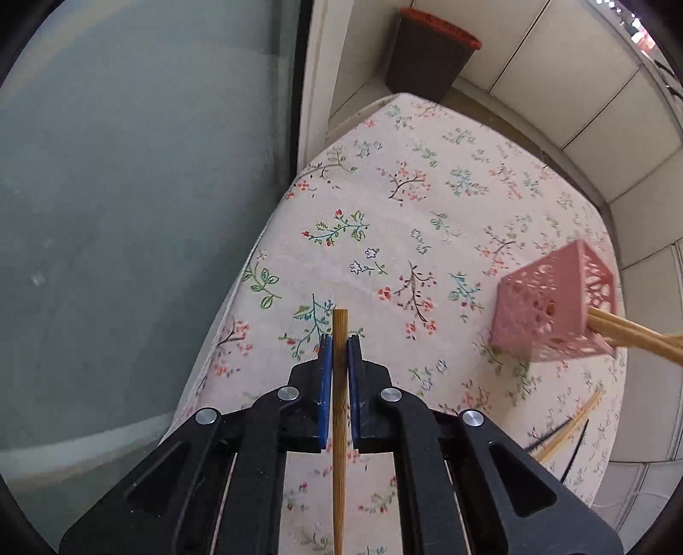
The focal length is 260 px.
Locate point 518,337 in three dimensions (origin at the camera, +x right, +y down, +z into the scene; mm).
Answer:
(144, 48, 177)

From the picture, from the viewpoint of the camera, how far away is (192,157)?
4.24 inches

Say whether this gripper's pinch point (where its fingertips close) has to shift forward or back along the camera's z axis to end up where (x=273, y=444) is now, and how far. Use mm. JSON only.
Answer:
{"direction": "back", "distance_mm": 74}

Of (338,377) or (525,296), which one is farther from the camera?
(525,296)

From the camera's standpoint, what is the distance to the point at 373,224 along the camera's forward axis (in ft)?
0.752

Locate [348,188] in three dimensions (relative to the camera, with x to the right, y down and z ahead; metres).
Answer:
(0.007, -0.084, 0.237)

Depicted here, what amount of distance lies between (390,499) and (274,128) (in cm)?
31.8

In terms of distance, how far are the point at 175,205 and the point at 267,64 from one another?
0.103 metres

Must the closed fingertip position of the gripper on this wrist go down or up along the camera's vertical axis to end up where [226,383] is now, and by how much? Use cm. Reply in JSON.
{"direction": "down", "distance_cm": 4.1}

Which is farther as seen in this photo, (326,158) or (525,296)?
(326,158)

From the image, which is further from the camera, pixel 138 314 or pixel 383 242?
pixel 383 242

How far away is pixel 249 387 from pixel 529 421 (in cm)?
27.8

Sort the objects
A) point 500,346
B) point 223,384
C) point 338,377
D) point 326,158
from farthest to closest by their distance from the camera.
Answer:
point 326,158, point 500,346, point 223,384, point 338,377

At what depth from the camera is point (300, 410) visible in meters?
0.075

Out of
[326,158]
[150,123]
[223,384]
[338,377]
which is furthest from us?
[326,158]

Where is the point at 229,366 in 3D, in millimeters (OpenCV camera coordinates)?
(-82, 63, 172)

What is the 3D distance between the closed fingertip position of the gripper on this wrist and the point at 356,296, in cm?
8.0

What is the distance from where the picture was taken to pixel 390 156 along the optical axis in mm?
260

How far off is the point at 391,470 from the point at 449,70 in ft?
3.041

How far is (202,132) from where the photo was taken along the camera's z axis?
10.5cm

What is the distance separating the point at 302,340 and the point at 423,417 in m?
0.133

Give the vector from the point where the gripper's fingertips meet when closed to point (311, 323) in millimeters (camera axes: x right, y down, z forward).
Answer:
(-22, -2, 64)

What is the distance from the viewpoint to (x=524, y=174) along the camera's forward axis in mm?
296

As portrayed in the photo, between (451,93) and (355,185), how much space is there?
0.935 meters

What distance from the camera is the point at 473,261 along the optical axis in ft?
0.778

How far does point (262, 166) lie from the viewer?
7.78 inches

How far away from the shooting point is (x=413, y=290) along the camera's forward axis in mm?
217
